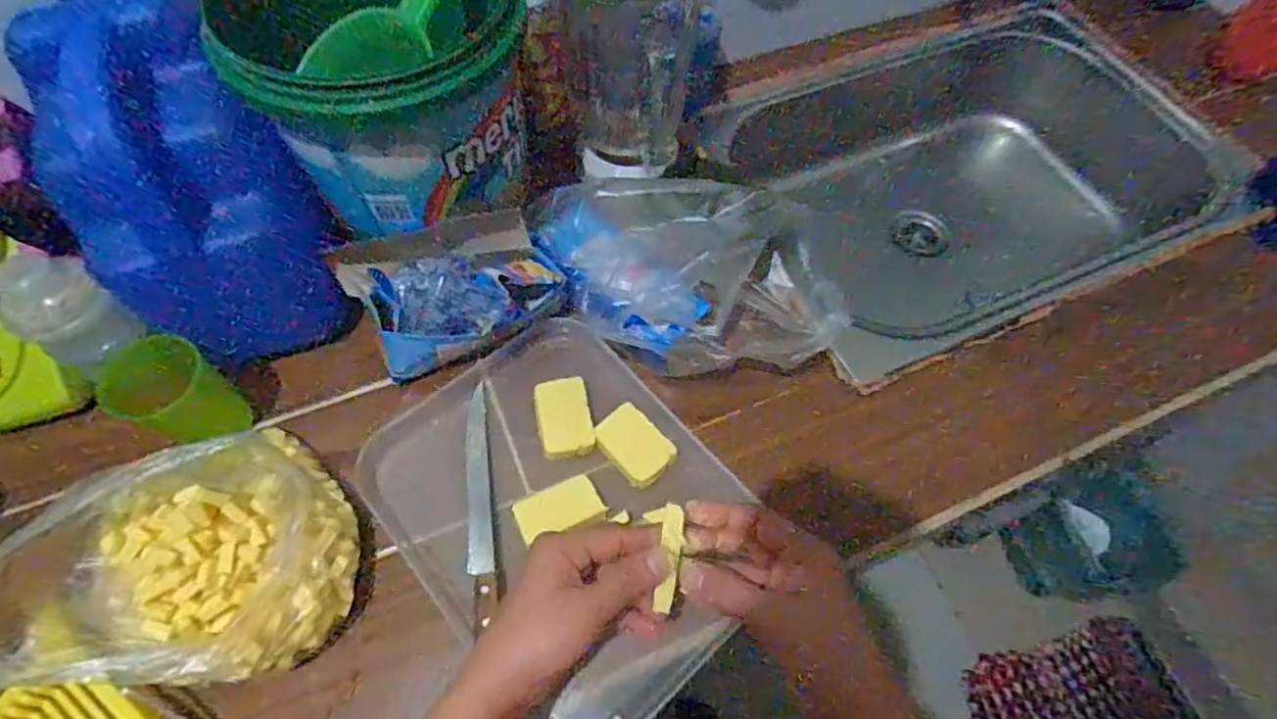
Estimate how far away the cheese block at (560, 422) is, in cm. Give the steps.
Edge pixels: (556, 379), (570, 457)
Real size ~ 6.9 cm
Size in pixels = sqrt((570 - 556)**2 + (457 - 379)**2) = 79 px
Focal length ~ 610 px
Distance from the camera = focal length * real size / size in pixels = 610 * 6.9 / 79 = 53.3 cm
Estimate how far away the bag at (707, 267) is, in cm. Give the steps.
Edge pixels: (528, 214), (847, 324)
Real size ~ 31.2 cm
Size in pixels = sqrt((847 - 528)**2 + (324 - 214)**2) = 337 px
Distance from the camera = focal length * real size / size in pixels = 610 * 31.2 / 337 = 56.5 cm
